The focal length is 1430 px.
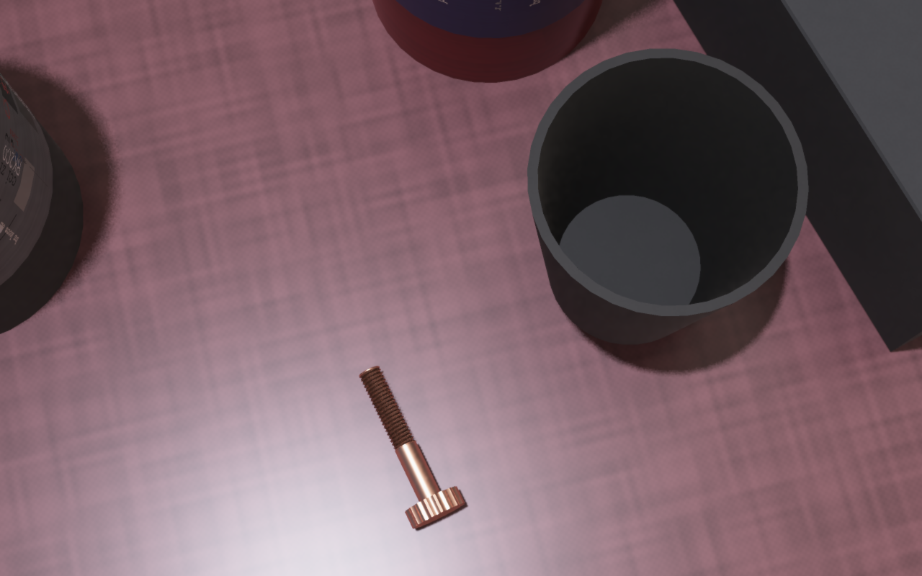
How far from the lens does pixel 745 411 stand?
19.33 inches

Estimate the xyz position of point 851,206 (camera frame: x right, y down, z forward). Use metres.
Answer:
(0.127, -0.027, 0.466)

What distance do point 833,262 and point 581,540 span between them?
0.132 meters

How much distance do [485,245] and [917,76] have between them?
156mm

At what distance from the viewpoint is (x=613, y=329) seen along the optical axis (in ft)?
1.496

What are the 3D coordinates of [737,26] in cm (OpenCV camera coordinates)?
(9.3, -8.8, 48.2)

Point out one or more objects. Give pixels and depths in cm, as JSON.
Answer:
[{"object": "bolt", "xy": [409, 455], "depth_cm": 47.3}]

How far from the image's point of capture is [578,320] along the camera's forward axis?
0.479 m

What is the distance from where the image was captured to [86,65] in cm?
52.0

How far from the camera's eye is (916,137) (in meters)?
0.429

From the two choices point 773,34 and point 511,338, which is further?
point 511,338

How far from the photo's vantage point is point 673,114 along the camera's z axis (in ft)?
1.466

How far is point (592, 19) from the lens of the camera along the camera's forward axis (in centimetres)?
51.8

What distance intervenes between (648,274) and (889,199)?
93 mm

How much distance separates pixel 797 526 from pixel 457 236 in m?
0.153

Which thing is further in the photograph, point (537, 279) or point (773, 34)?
point (537, 279)

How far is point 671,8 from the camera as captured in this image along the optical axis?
1.728 feet
